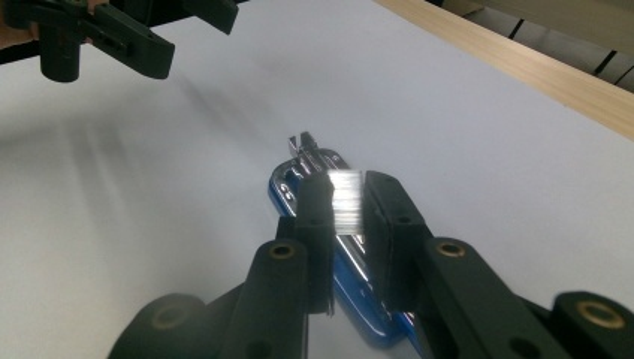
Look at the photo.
Point <265, 35> is at a depth of 39.9 cm.
Point <205, 27> is at a depth of 42.2 cm.
Point <580, 54> is at a depth of 137.7 cm.
Point <148, 207> is at a depth of 23.4 cm.
